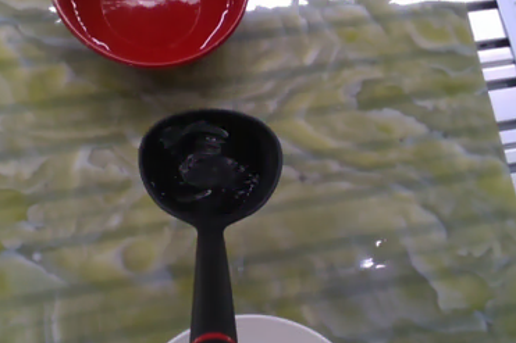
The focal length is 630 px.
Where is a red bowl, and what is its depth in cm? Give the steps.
Location: (148, 2)
Endpoints: (56, 8), (245, 8)
Span in pixels = 245 - 56 = 189 px
Actual span: about 15.0 cm
Distance from the camera = focal length * actual span / span in pixels = 630 * 15.0 / 189 = 50.0 cm
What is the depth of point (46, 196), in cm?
51.2
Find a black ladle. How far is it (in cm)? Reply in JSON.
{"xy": [210, 157], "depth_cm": 29.5}
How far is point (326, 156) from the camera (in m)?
0.549
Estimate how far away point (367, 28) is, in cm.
58.0
